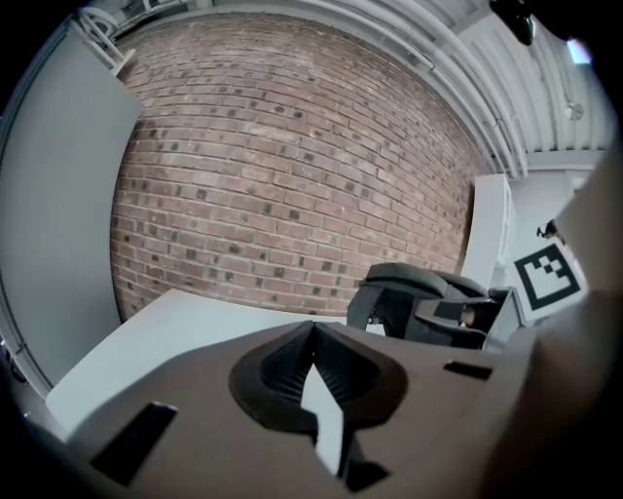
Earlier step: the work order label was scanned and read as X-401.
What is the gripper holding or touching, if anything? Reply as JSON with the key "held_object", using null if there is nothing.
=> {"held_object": null}
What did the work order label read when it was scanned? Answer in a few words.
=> It read X-401.
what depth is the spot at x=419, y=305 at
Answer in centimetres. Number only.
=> 16.0
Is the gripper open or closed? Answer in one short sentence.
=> The gripper looks closed.
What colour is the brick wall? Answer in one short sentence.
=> The brick wall is reddish brown.
